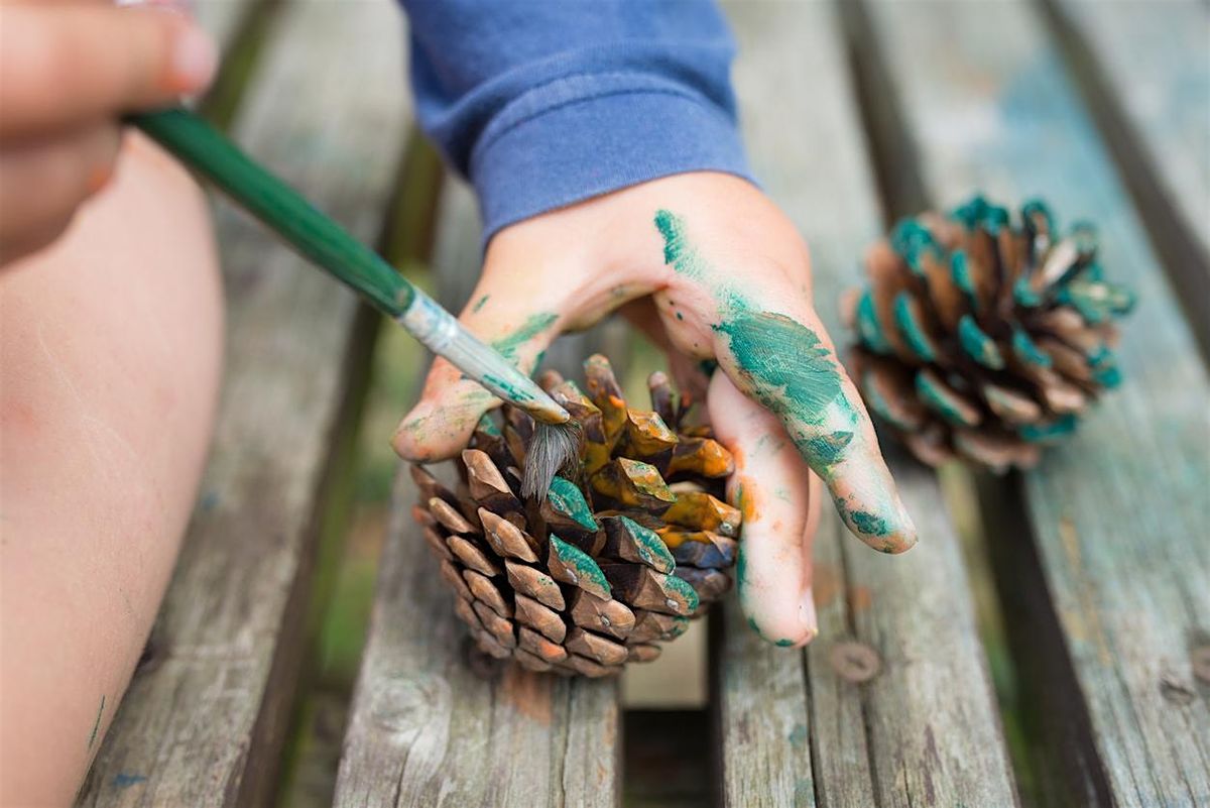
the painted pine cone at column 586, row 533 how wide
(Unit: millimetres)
72 millimetres
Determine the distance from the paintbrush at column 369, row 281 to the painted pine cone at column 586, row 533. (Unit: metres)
0.077 metres
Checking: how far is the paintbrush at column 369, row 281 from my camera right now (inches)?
13.1 inches
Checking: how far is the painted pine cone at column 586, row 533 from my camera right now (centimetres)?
36.0 centimetres
